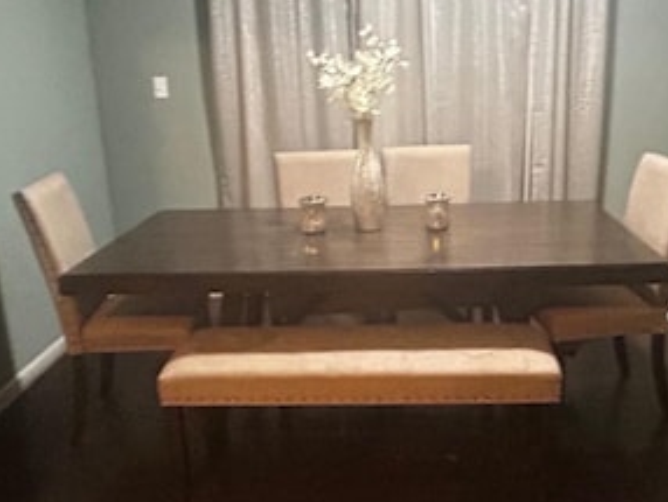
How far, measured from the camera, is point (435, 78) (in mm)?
3725

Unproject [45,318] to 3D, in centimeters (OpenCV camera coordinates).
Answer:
(-130, 31, 343)

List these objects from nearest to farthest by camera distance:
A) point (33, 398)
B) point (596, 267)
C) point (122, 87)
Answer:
point (596, 267) → point (33, 398) → point (122, 87)

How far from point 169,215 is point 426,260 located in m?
1.28

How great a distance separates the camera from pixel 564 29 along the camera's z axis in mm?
3578

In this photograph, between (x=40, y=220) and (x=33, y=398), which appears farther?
(x=33, y=398)

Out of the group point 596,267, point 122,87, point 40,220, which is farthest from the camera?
point 122,87

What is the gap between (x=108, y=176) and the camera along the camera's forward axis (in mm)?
4131

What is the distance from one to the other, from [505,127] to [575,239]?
154cm

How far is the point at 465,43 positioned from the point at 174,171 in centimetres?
173

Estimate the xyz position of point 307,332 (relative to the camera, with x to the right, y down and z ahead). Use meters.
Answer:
(-0.08, 0.27, 2.36)

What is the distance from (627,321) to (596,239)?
332 millimetres

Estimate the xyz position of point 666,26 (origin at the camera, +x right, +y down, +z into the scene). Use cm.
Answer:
(172, -116, 360)

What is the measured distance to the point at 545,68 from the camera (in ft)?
11.9

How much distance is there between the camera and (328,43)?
3.77 m

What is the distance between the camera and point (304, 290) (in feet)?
7.09

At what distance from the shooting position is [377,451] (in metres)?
2.50

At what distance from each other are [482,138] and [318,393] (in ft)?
6.98

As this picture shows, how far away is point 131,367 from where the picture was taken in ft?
11.0

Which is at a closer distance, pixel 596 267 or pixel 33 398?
pixel 596 267

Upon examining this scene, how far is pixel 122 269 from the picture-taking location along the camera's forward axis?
2253 millimetres

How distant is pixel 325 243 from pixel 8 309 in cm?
149
